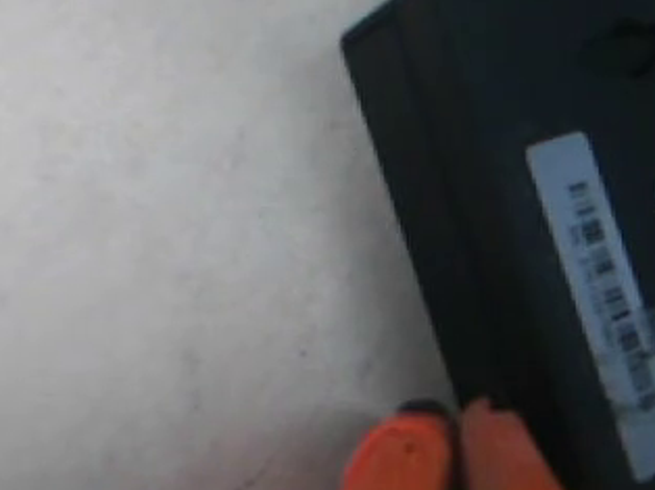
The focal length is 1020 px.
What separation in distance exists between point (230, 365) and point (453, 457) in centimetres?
2.9

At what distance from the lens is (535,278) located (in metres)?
0.106

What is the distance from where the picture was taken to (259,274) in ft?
0.392

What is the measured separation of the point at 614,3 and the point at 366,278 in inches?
1.72

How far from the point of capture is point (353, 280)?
12.4cm

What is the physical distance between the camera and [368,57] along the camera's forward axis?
122 millimetres

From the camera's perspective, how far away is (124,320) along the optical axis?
0.373 ft

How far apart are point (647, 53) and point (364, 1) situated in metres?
0.036

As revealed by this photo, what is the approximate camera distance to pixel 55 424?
11.0 cm

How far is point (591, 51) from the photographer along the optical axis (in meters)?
0.112

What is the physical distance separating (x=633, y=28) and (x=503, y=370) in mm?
42

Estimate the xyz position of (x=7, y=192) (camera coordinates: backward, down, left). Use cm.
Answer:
(-11.1, -0.5, 3.3)

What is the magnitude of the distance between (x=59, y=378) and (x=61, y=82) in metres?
0.031

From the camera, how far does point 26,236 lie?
0.364 ft

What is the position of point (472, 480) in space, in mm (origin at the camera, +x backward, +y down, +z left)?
(-98, 22, -14)

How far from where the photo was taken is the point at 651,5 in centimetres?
11.6

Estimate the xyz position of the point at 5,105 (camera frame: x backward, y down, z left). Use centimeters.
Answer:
(-11.2, -1.5, 3.3)

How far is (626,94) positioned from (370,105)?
0.101ft
